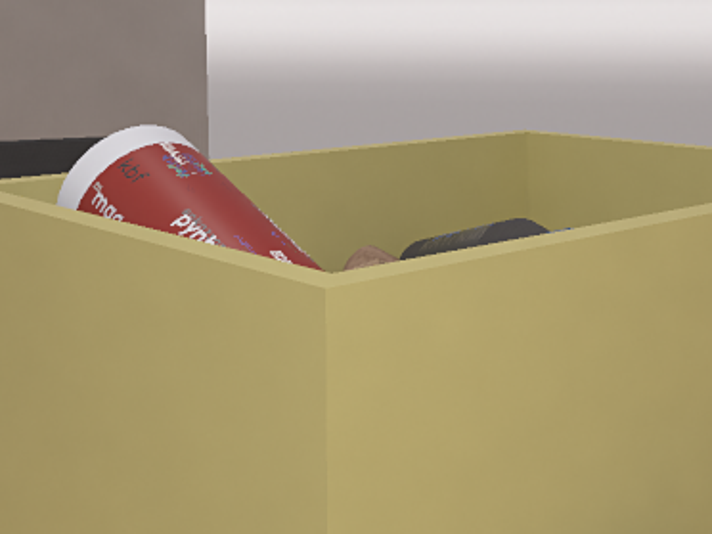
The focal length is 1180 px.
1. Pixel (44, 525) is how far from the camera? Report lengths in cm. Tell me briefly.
Around 46.5 cm.
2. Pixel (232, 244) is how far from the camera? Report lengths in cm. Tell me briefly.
Around 43.3 cm.
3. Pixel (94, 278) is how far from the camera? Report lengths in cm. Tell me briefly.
Around 40.8 cm.
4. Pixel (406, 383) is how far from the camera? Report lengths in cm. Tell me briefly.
Around 33.8 cm.
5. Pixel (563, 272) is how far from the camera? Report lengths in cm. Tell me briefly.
Around 37.8 cm.
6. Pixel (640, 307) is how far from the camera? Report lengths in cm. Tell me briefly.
Around 40.9 cm.
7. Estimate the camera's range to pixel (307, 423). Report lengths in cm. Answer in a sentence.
Pixel (307, 423) sits about 32.7 cm away.
